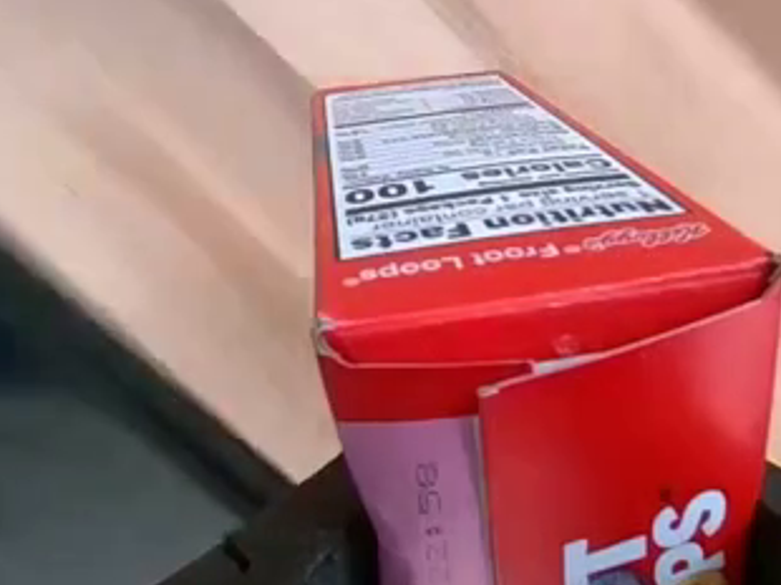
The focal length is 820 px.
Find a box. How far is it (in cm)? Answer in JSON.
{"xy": [550, 306], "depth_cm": 6.7}
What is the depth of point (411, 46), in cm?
23.0
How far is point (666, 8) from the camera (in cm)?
22.6
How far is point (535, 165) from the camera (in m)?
0.100
